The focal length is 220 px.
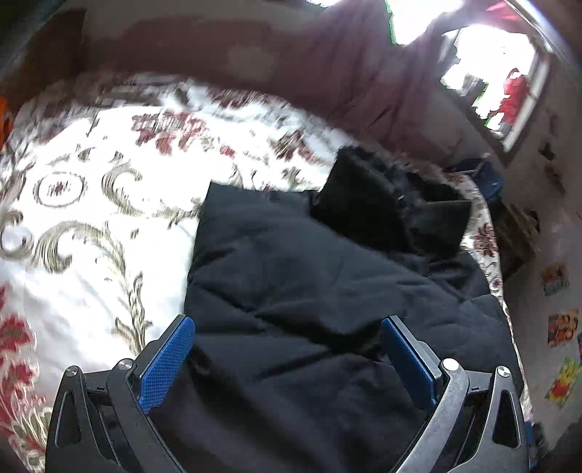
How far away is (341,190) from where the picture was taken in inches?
10.45

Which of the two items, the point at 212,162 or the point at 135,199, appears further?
the point at 212,162

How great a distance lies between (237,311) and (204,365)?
41 millimetres

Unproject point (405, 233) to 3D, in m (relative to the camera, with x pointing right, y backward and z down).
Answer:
(0.149, -0.259, -0.024)

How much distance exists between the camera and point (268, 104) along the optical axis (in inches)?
22.21

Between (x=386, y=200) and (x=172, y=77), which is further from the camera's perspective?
(x=172, y=77)

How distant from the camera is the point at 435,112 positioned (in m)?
0.775

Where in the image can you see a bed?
[84,226]

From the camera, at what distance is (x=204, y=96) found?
1.688 ft

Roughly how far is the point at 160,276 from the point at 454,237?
365 millimetres

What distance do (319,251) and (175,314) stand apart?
12.7cm

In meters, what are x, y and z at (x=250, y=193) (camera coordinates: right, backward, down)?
(-0.043, -0.251, -0.068)

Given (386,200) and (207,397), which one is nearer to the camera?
(207,397)

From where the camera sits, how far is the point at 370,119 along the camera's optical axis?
810 millimetres

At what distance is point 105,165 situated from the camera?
190mm

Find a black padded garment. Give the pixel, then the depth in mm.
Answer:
(291, 276), 164 mm

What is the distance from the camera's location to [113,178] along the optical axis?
0.185m

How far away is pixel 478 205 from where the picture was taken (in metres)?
0.734

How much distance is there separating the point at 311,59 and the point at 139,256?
94.6cm

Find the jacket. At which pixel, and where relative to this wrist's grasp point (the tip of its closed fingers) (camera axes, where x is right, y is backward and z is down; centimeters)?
(309, 276), offset (1.6, -3.3, -1.7)
